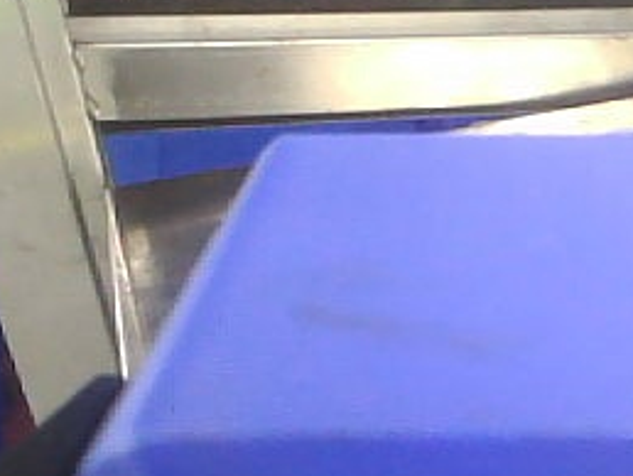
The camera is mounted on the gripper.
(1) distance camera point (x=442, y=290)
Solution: 88 mm
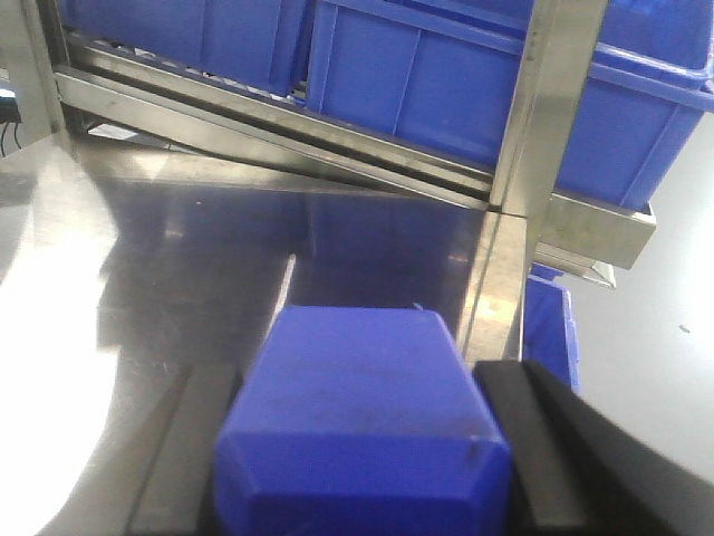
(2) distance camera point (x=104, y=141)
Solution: 708 mm
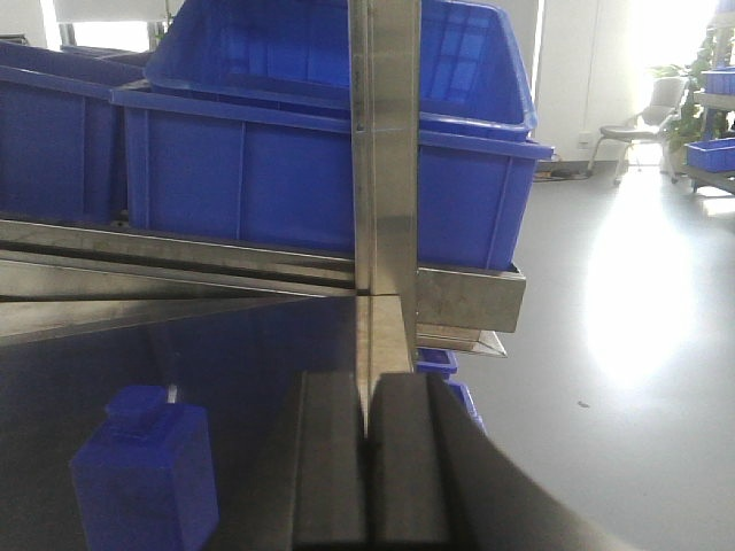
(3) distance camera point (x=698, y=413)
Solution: 1499 mm
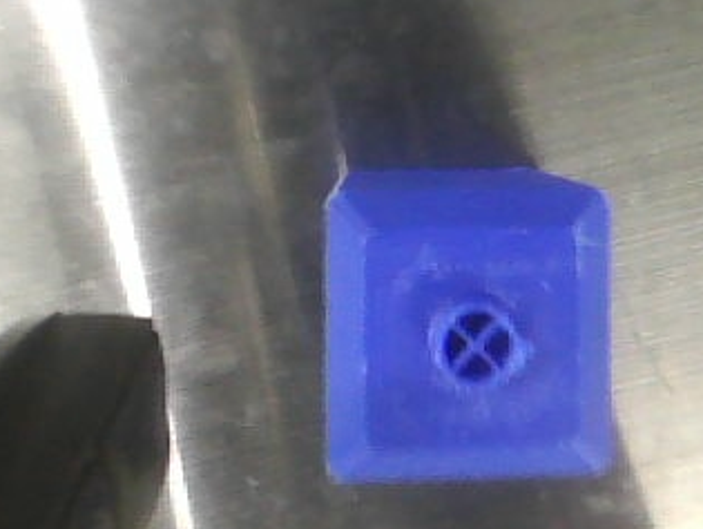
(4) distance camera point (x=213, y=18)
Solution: 222 mm
